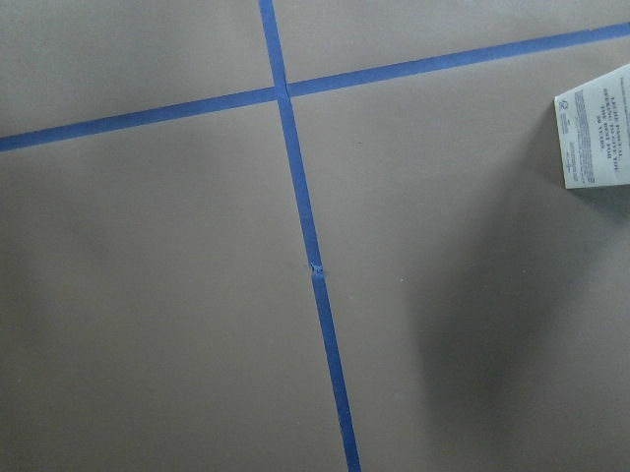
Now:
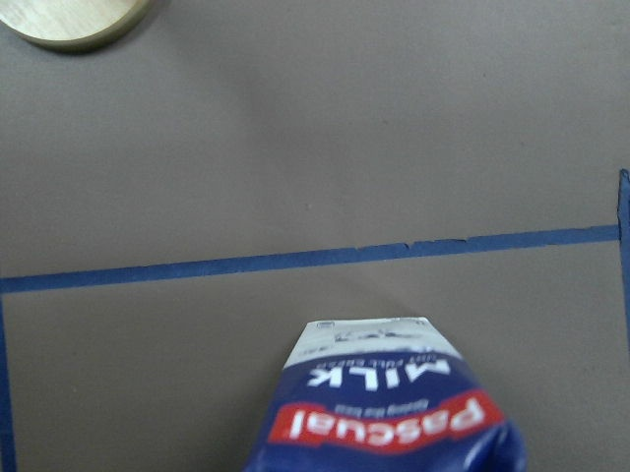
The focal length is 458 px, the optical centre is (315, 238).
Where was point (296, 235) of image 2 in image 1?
[541, 22]
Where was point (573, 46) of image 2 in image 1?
out of view
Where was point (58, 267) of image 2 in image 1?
[339, 69]
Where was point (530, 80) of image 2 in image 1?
out of view
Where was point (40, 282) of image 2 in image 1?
[325, 83]
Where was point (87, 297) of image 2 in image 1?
[367, 92]
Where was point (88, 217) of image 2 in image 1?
[361, 21]
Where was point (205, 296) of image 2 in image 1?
[468, 82]
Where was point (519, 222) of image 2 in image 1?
out of view
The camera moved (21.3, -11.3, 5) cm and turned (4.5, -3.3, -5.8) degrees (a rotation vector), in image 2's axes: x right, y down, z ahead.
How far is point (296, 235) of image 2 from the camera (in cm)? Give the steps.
In image 1: (541, 22)
Lens distortion: small
Without the rotation = (541, 22) rotated by (-4.5, 3.3, 5.8) degrees = (586, 83)
Parallax in x = 586 - 296 = 290 px
Pixels from centre = 586 - 315 = 271 px
Depth = (focal length * move right - pixels from centre * move ahead) / parallax = (458 * 21.3 - 271 * 5) / 290 = (9755.4 - 1355) / 290 = 8400.4 / 290 = 29.0 cm
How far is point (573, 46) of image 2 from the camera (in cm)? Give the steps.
In image 1: out of view, so can't triangulate
Depth: about 28.3 cm
